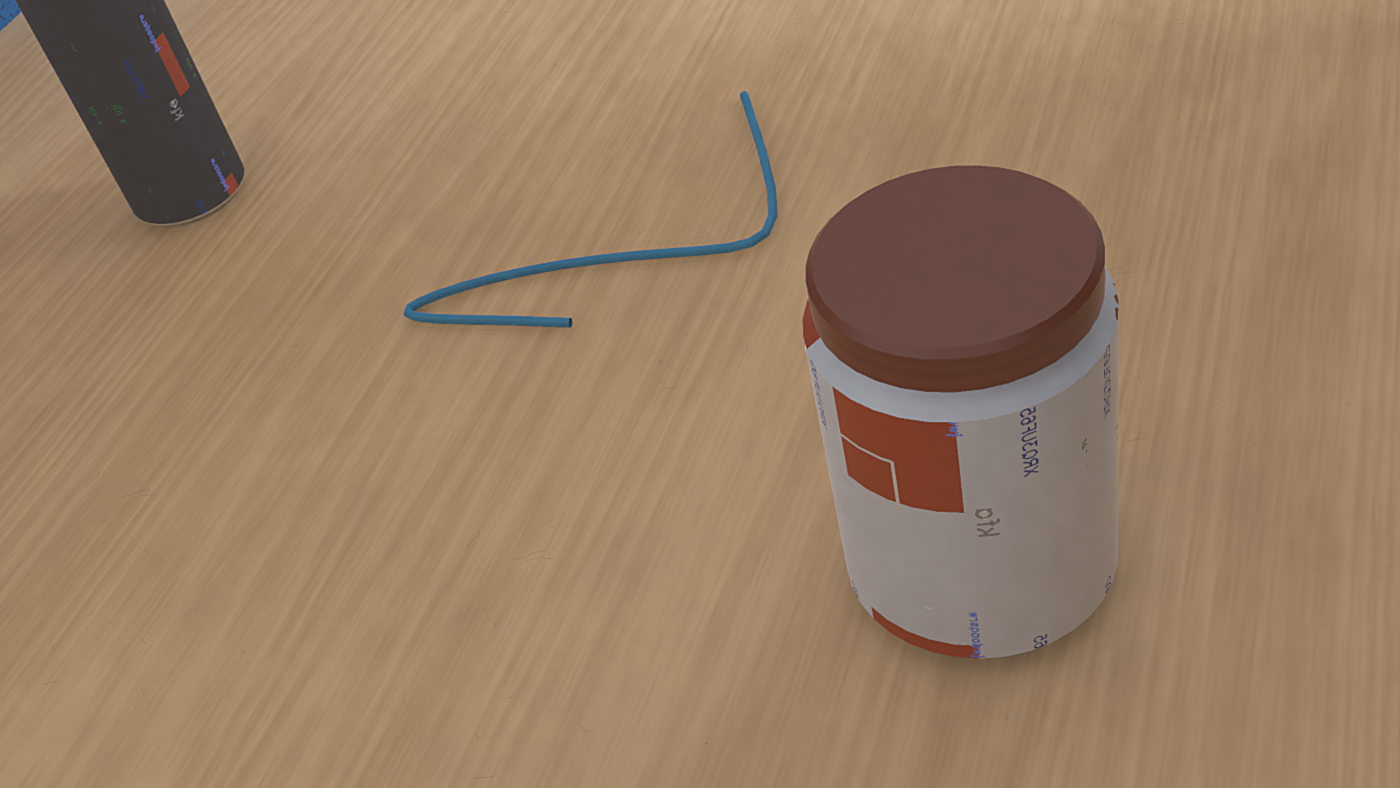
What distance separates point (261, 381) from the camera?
1.969 ft

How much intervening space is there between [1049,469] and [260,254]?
39.6 cm

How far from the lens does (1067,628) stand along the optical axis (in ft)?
1.44

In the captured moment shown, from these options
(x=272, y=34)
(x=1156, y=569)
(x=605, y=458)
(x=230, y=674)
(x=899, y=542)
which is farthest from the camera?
(x=272, y=34)

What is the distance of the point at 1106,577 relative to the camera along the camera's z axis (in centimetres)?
44.4

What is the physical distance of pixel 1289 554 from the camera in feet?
1.49

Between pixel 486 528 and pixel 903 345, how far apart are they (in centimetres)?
20.4

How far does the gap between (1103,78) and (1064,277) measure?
0.967ft

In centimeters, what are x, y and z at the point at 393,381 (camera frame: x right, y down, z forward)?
(-11.6, -0.5, 58.5)

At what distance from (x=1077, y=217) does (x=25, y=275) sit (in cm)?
49.3

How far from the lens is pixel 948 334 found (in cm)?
36.7

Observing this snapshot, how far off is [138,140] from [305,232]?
0.08 m

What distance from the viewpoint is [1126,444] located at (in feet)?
1.63

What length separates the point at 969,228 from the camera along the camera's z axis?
1.291ft

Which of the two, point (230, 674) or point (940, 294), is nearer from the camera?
point (940, 294)

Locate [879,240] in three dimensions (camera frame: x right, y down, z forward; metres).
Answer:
(0.046, -0.040, 0.397)

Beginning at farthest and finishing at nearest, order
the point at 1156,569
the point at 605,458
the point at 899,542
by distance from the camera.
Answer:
the point at 605,458 → the point at 1156,569 → the point at 899,542

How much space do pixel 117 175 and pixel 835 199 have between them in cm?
31.4

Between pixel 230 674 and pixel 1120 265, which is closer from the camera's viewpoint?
pixel 230 674

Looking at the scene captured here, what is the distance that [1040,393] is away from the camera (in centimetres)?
37.3

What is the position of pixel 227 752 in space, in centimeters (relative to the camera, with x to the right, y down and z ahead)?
(-14.6, 11.1, 47.5)

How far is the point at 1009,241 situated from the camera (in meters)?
0.39
